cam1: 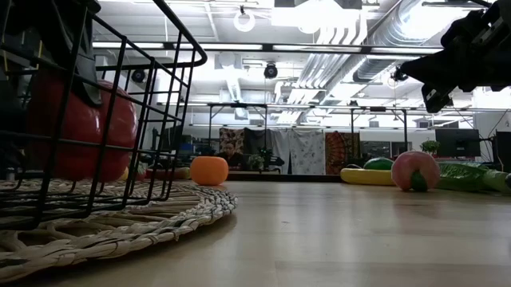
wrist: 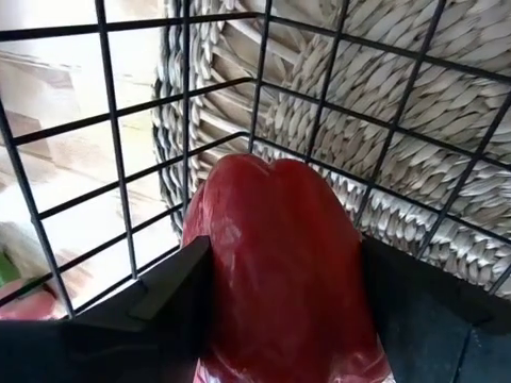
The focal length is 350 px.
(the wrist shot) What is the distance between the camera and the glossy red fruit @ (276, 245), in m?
roughly 0.084 metres
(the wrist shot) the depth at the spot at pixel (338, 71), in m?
roughly 0.130 metres
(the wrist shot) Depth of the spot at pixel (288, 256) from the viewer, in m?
roughly 0.084 metres
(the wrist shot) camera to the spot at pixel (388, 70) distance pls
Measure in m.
roughly 0.120 metres
